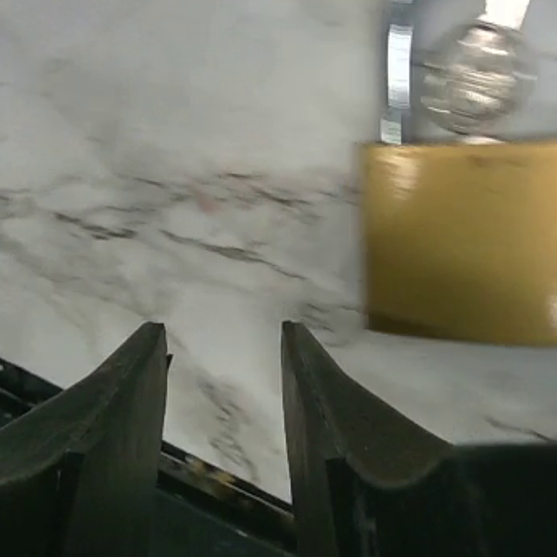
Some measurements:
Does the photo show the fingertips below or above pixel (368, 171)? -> The fingertips appear below pixel (368, 171) in the photo.
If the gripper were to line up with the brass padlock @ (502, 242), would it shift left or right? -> Right, I think.
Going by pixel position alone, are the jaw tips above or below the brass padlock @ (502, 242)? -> The jaw tips appear below the brass padlock @ (502, 242) in the image.
